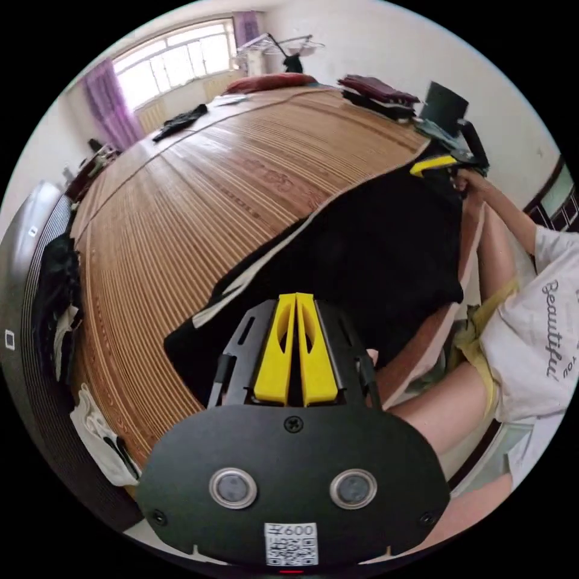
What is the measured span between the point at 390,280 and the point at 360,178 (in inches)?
16.80

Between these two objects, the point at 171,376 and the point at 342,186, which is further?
the point at 342,186

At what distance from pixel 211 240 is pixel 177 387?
417 mm

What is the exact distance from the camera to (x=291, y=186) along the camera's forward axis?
0.517 meters

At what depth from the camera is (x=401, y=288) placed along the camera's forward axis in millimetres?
380

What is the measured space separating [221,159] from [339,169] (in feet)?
1.726

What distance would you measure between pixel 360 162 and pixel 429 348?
2.433 feet

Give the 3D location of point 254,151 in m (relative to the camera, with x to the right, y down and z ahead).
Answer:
(-0.170, -0.646, 0.598)

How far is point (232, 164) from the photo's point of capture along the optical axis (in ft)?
1.885

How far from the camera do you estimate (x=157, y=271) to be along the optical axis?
43.1cm

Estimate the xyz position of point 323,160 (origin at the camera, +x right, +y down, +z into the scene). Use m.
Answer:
(0.128, -0.546, 0.562)

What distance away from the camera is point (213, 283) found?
0.417 m

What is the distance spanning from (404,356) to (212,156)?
1.089m

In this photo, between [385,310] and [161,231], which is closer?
[385,310]

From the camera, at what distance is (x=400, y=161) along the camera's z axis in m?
0.577

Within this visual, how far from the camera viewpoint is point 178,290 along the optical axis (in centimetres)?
41.2

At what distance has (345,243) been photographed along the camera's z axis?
416 millimetres

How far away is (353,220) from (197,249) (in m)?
0.462

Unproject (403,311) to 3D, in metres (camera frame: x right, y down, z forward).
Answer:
(0.272, 0.041, 0.365)

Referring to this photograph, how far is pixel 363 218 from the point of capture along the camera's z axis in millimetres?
444
